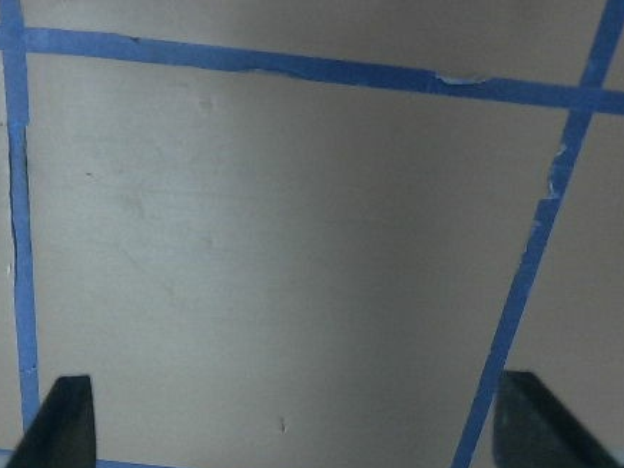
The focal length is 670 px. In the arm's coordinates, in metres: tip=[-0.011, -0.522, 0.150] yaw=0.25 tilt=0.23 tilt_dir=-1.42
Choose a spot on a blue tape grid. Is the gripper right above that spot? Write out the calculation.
Blue tape grid: at (584, 99)
Going straight down, the gripper lands at: (284, 168)
Gap right in the picture ≈ 0.125 m
Gap up in the picture ≈ 0.029 m
Picture right, in the arm's axes = (cos(yaw), sin(yaw)) = (cos(0.25), sin(0.25)) = (0.969, 0.247)
Picture up, in the arm's axes = (-sin(yaw), cos(yaw)) = (-0.247, 0.969)
Move = gap right × picture right + gap up × picture up = 0.125 × (0.969, 0.247) + 0.029 × (-0.247, 0.969) = (0.114, 0.059) m
Goal = tip + move = (-0.011, -0.522) + (0.114, 0.059) = (0.103, -0.463) m
Length of the move = √(0.114² + 0.059²) = 0.128 m
Lined up (within 0.02 m)? 0.128 ≥ 0.02, so no
